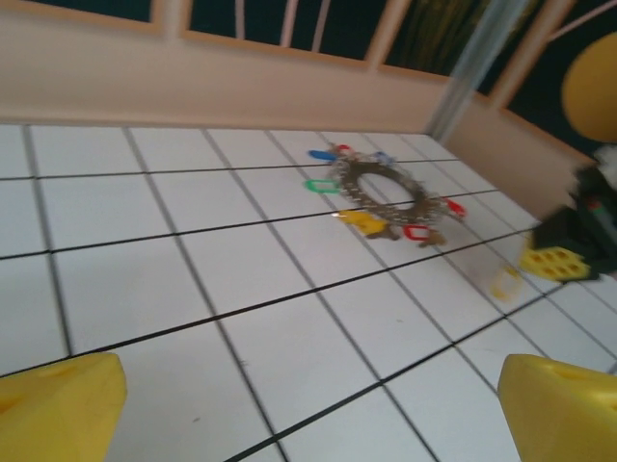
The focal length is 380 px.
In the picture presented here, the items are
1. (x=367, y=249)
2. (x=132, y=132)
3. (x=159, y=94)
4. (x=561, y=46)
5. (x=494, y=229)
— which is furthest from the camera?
(x=561, y=46)

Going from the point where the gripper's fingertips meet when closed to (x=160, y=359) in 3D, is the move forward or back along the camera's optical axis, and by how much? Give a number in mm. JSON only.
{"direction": "forward", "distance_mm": 168}

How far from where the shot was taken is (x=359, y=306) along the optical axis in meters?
0.360

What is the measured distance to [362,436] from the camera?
0.264 meters

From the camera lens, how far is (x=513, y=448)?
0.295 m

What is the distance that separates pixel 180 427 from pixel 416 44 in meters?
0.703

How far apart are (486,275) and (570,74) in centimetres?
44.9

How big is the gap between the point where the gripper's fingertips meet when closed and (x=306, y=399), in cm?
19.8

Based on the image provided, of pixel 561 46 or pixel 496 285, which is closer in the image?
pixel 496 285

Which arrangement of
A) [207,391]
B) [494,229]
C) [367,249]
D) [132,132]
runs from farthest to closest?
[494,229] > [132,132] > [367,249] > [207,391]

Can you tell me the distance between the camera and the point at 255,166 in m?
0.494

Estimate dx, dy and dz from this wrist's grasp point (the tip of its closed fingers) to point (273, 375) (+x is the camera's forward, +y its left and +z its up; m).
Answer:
(0.185, 0.026, -0.070)

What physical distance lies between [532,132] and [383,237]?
467mm

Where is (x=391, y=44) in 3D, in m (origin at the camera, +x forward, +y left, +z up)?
(0.655, -0.147, 0.326)

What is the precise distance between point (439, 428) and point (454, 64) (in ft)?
2.370

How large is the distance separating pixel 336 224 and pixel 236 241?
0.130 m

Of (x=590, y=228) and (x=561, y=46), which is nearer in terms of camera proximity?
(x=590, y=228)

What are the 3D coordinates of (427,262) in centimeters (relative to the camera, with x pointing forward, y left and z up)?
(45.1, -14.3, -3.4)

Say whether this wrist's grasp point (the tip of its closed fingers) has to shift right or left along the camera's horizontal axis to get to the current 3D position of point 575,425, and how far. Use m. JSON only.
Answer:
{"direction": "right", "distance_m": 0.048}

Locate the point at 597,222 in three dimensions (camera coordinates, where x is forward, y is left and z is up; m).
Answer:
(0.302, -0.232, 0.008)

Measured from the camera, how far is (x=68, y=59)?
426mm

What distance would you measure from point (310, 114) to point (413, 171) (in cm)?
20.2

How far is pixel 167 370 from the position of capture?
257mm

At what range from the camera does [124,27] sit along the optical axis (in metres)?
0.434

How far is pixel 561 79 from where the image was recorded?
0.670m

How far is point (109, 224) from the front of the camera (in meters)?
0.339
